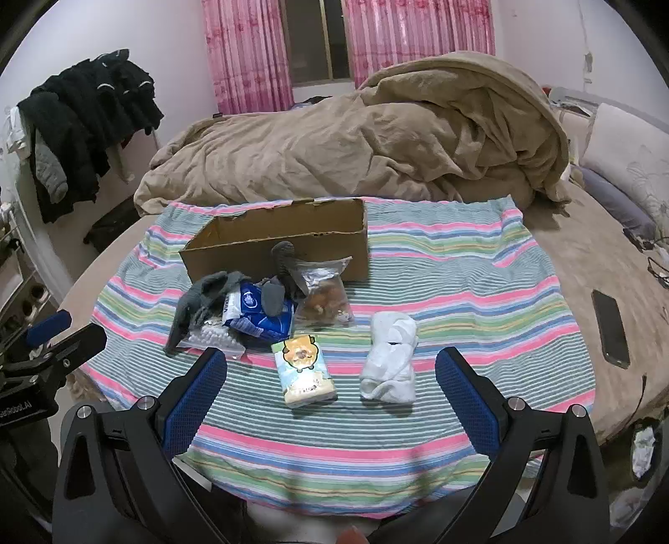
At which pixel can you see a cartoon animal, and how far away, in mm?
(303,373), 220 mm

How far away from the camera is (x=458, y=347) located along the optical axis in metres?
0.244

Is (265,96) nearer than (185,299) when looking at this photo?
No

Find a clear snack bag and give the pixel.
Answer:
[324,293]

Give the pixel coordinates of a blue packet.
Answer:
(259,314)

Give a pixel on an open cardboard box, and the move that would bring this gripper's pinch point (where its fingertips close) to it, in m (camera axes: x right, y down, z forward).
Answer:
(237,260), offset (-0.119, -0.054, 0.179)

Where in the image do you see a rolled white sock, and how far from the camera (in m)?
[391, 356], 0.216 m

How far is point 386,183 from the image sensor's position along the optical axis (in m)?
0.478

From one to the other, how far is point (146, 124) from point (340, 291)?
6.172 feet

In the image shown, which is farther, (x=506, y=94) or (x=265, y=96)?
(x=265, y=96)

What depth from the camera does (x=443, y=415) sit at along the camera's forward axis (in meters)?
0.199

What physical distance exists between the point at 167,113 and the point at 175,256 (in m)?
2.270

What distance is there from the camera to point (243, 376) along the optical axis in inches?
9.47

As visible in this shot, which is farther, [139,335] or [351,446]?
[139,335]

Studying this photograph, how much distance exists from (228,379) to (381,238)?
0.986 feet

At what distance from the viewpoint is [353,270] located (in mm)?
314

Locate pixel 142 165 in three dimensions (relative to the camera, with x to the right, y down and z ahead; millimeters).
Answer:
(-1411, -817, 1420)

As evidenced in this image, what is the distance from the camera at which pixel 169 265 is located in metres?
0.445

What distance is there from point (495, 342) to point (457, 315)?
6.2 cm

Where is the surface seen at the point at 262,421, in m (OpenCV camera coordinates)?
(-0.067, 0.144, 0.217)

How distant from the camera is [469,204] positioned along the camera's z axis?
0.439m

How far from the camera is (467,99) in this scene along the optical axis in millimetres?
368

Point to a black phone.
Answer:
(611,329)
